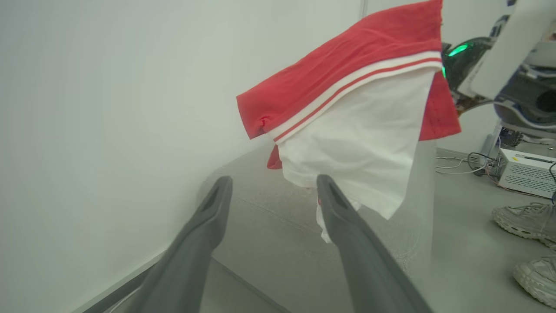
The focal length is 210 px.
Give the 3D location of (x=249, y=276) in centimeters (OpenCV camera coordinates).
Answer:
(-7.6, 27.0, 51.2)

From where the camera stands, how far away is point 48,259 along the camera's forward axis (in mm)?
451

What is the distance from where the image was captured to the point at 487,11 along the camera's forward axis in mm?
1083

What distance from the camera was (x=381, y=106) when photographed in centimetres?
17.2

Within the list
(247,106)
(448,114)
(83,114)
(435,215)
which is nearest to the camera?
(448,114)

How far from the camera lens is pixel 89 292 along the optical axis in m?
0.544

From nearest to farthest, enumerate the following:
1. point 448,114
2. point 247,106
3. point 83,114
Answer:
point 448,114 → point 247,106 → point 83,114

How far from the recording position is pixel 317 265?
1.274ft

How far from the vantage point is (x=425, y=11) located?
0.162 metres

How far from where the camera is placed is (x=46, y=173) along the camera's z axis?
1.359 ft

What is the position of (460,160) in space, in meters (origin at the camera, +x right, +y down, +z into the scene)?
(1.275, -0.033, 1.475)

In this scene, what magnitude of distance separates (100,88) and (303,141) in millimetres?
509

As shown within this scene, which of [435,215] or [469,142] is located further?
[469,142]

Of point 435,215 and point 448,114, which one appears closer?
point 448,114

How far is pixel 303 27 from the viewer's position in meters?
0.983

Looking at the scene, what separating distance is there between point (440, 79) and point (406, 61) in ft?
0.097

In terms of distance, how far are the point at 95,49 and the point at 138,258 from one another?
58.3 centimetres

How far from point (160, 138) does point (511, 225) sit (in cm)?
134.5

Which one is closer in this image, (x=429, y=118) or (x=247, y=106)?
(x=429, y=118)

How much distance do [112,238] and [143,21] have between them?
1.848 feet

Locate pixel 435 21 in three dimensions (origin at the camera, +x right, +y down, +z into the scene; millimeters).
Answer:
(120, -111, 158)

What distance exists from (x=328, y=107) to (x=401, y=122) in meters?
0.061

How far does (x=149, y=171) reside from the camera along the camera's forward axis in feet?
1.984
